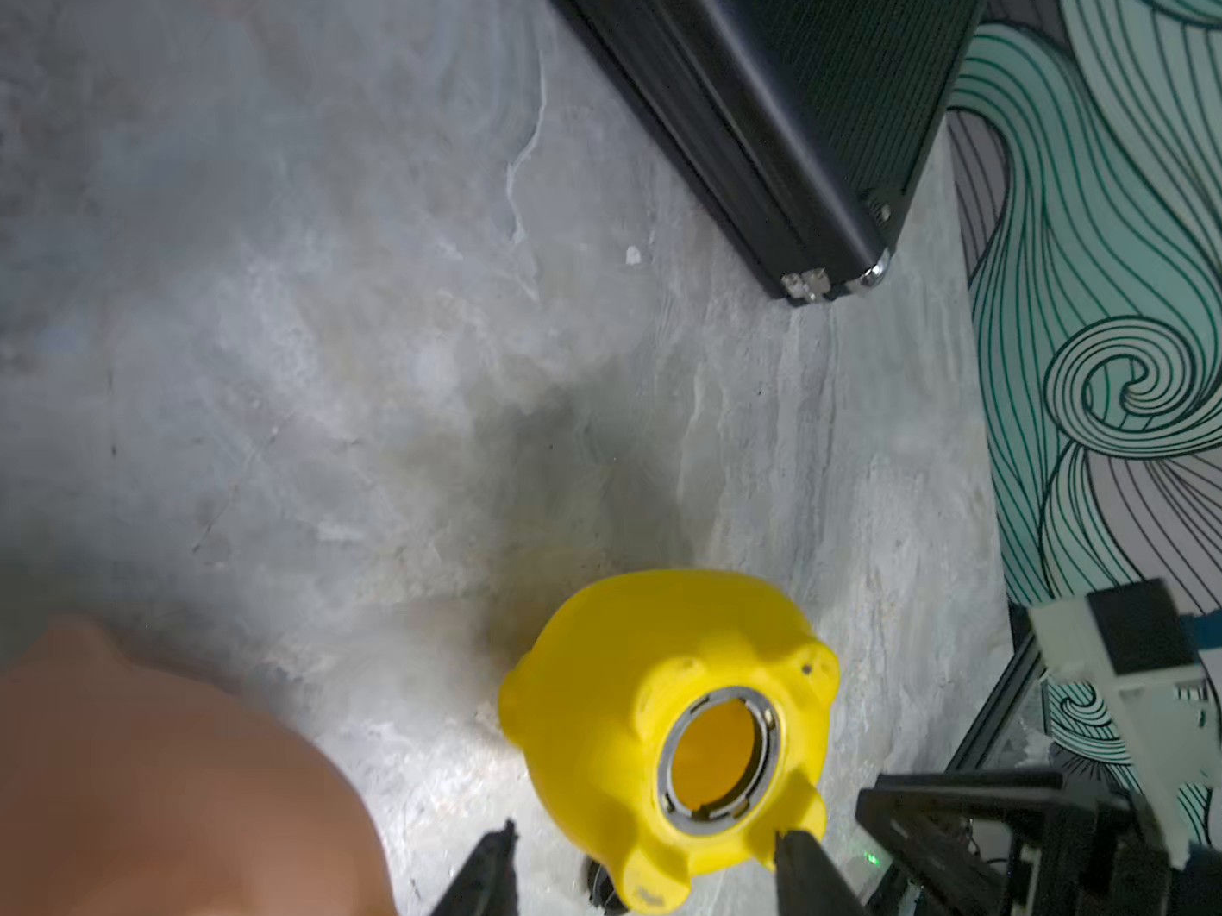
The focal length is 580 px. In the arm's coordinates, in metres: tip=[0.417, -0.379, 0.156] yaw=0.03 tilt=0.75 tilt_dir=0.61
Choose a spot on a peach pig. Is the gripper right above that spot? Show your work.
Peach pig: at (53, 847)
Going straight down, the gripper lands at: (396, 646)
Error right in the image ~ -0.076 m
Error up in the image ~ 0.003 m
Image right, in the arm's axes = (cos(yaw), sin(yaw)) = (cos(0.03), sin(0.03)) = (1.000, 0.030)
Image up, in the arm's axes = (-sin(yaw), cos(yaw)) = (-0.030, 1.000)
Move = error right * image right + error up * image up = -0.076 * (1.000, 0.030) + 0.003 * (-0.030, 1.000) = (-0.076, 0.001) m
Target = tip + move = (0.417, -0.379) + (-0.076, 0.001) = (0.341, -0.378) m
Length of the move = sqrt((-0.076)**2 + 0.001**2) = 0.076 m
Lined up (within 0.02 m)? 0.076 >= 0.02, so no
